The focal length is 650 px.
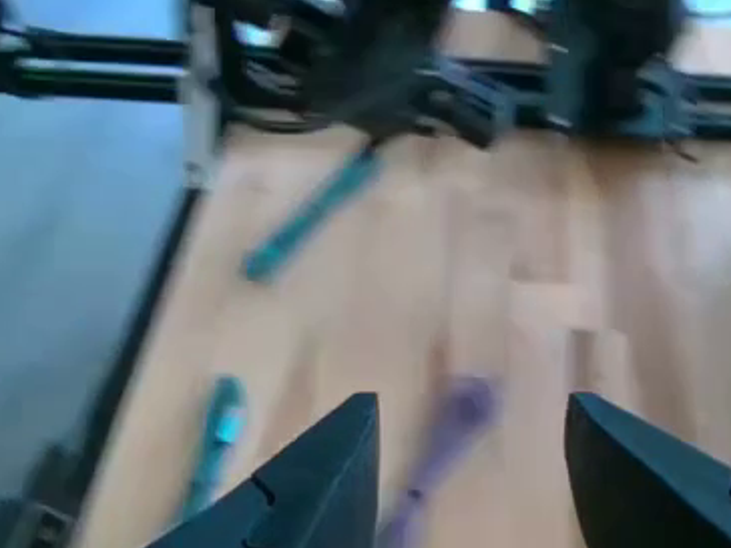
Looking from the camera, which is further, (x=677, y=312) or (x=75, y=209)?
(x=75, y=209)

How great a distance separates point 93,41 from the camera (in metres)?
0.712

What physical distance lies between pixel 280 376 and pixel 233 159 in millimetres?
234

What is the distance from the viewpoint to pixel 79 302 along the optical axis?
5.143 ft

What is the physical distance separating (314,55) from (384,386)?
230 mm

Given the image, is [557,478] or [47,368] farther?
[47,368]

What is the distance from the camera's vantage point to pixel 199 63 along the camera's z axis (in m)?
0.590

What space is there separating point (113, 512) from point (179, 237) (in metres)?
0.232

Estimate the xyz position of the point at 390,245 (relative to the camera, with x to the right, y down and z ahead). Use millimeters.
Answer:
(22, -23, 551)

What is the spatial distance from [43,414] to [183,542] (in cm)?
150.8

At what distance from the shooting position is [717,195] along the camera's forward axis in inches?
22.07

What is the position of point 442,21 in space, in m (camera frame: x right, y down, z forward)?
(0.044, -0.142, 0.371)

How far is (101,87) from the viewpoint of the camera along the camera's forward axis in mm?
683

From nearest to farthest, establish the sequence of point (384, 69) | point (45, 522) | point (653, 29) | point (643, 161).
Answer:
1. point (384, 69)
2. point (45, 522)
3. point (653, 29)
4. point (643, 161)

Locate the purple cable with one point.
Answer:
[438, 444]

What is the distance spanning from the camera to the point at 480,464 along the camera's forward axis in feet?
1.425

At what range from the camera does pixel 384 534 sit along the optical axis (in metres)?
0.404

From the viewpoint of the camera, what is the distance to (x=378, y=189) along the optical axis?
1.933 feet
